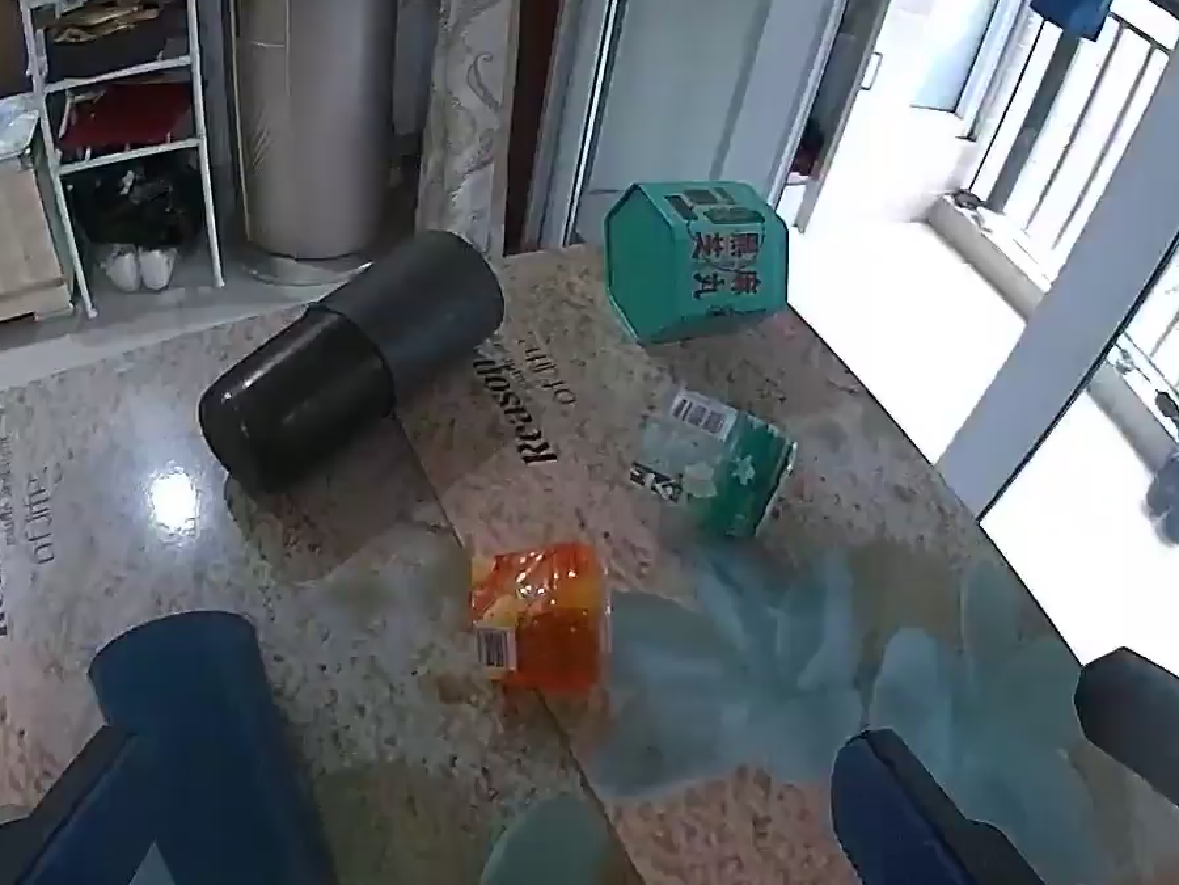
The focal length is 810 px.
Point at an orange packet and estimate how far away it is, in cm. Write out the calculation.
Pixel: (541, 618)
Edges: (538, 547), (538, 692)
Span in pixels = 692 - 547 = 145 px
Actual span ~ 6.4 cm
Distance from the camera = focal length * actual span / span in pixels = 810 * 6.4 / 145 = 35.8 cm
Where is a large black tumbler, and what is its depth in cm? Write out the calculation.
Pixel: (351, 359)
Edges: (313, 305), (391, 415)
Span in pixels = sqrt((391 - 313)**2 + (415 - 305)**2) = 135 px
Actual span ~ 7.3 cm
Distance from the camera = focal length * actual span / span in pixels = 810 * 7.3 / 135 = 43.8 cm
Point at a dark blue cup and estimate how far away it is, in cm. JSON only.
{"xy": [214, 771], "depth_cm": 27.1}
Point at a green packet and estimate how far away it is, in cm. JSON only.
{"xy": [715, 459], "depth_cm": 40.3}
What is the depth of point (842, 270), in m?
2.03
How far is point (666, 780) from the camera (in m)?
0.35
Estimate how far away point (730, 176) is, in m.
1.10
